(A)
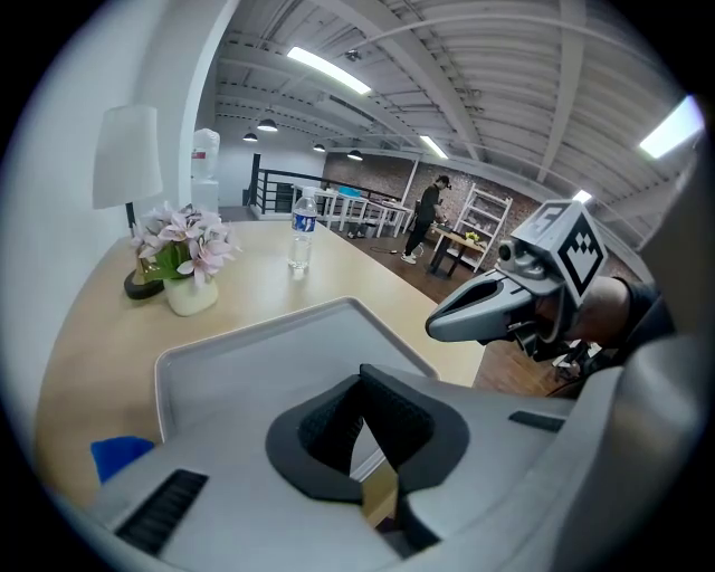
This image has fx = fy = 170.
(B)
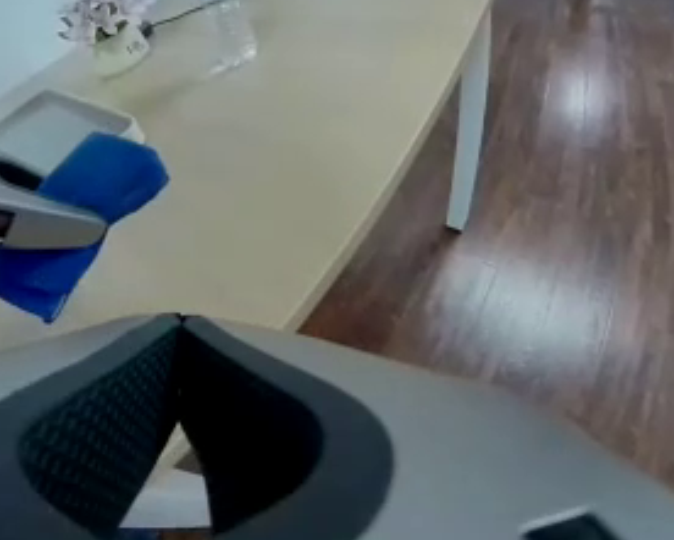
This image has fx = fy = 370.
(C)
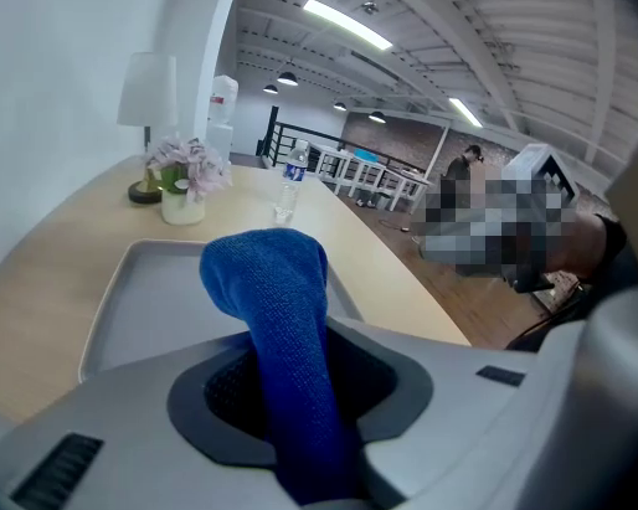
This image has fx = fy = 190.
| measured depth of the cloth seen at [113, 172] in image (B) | 0.22 metres |
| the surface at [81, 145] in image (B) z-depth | 0.21 metres |
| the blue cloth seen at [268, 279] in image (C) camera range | 0.09 metres |
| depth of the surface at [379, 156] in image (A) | 5.39 metres |
